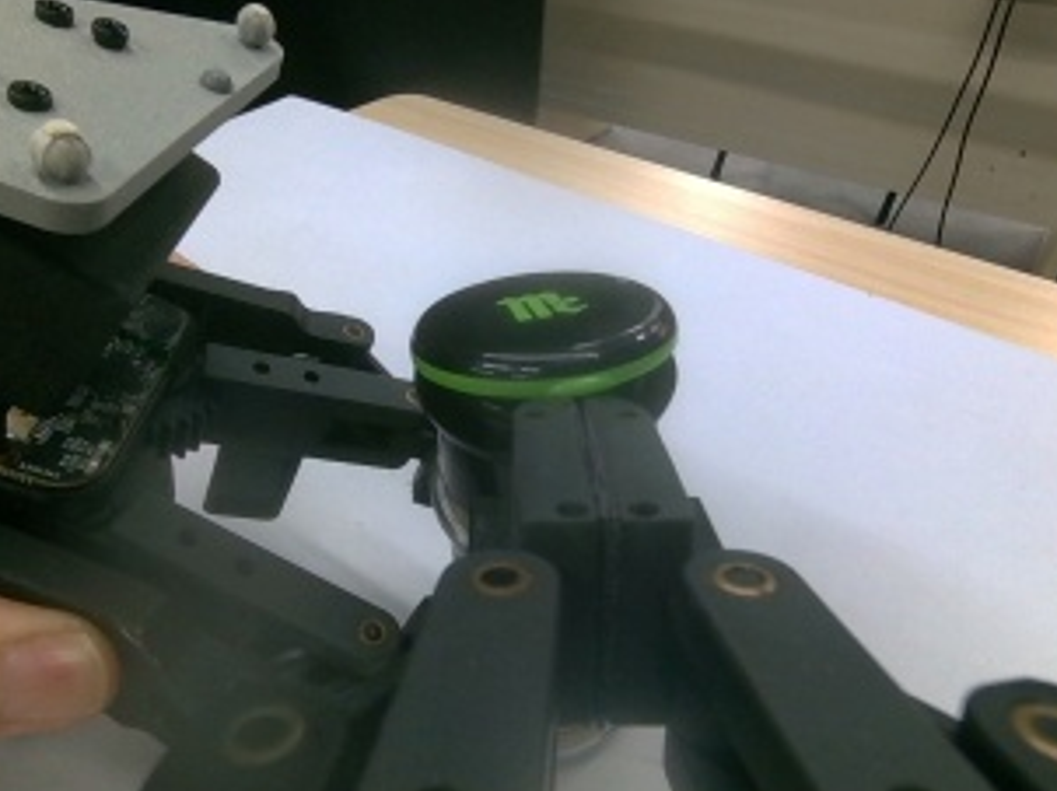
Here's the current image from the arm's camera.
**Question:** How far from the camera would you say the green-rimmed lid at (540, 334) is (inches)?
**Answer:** 4.9 in

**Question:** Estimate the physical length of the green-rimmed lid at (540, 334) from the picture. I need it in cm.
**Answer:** 4.3 cm

